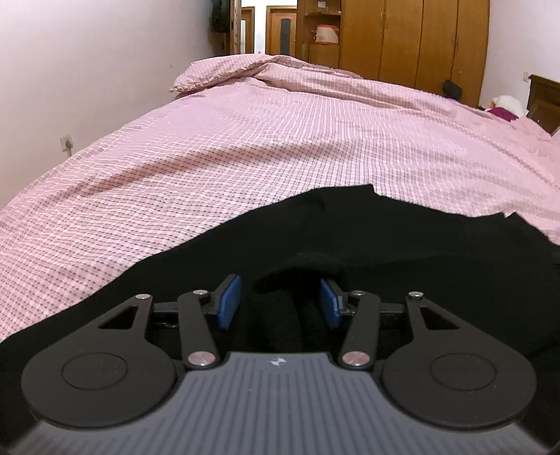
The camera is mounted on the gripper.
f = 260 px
Query: How much greater is the camera distance to the point at (74, 136) than to the point at (433, 191)? No need to be exact. Spell it out.
Result: Eighty-one centimetres
Query: Camera-to-point at (326, 410) range? No need to be exact. Spell it out.
Result: Four centimetres
Query: the point at (474, 343) or the point at (104, 47) nearer to camera
Result: The point at (474, 343)
